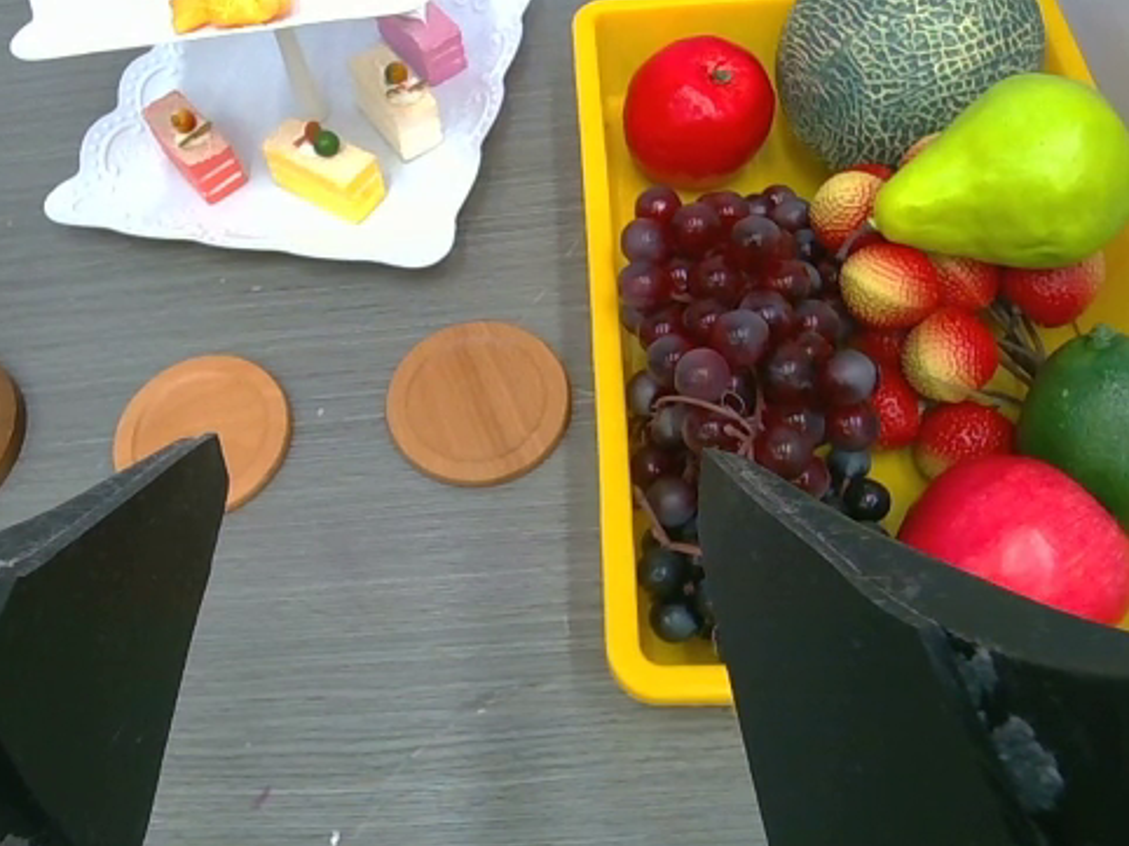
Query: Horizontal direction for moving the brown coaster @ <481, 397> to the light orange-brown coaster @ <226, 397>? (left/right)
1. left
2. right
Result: 1.
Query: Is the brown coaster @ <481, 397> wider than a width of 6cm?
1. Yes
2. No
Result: 1.
